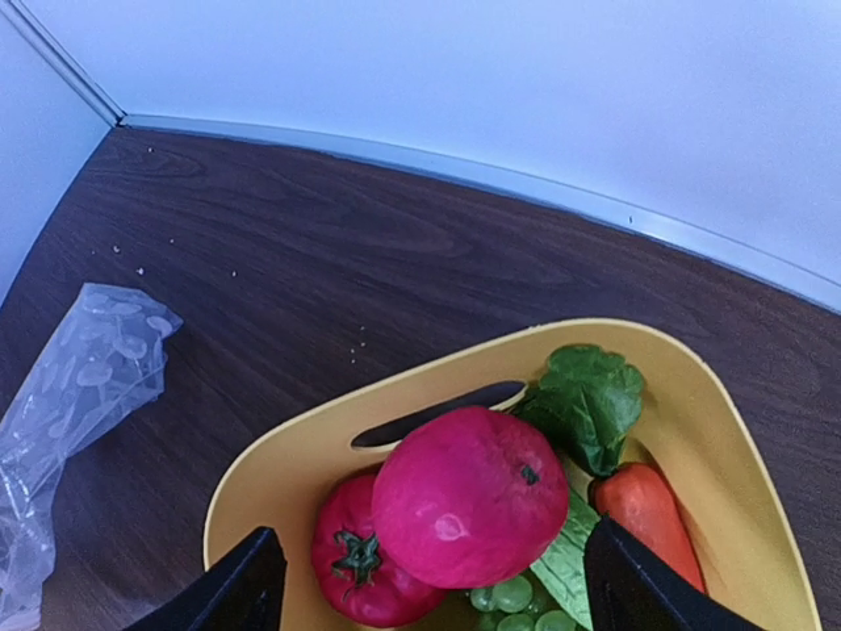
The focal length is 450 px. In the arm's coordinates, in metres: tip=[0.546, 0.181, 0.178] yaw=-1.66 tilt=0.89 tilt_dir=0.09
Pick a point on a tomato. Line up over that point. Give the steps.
Tomato: at (363, 584)
Where the gripper would land: (468, 540)
Gap right in the picture: about -0.055 m
Gap up in the picture: about -0.024 m
Picture right, in the arm's axes = (cos(yaw), sin(yaw)) = (cos(-1.66), sin(-1.66)) = (-0.089, -0.996)
Picture up, in the arm's axes = (-sin(yaw), cos(yaw)) = (0.996, -0.089)
Move = gap right * picture right + gap up * picture up = -0.055 * (-0.089, -0.996) + (-0.024) * (0.996, -0.089) = (-0.019, 0.057) m
New position = tip + move = (0.546, 0.181) + (-0.019, 0.057) = (0.527, 0.238) m
Distance to move = sqrt((-0.019)^2 + 0.057^2) = 0.060 m
Lined up already (within 0.02 m)? 0.060 >= 0.02, so no
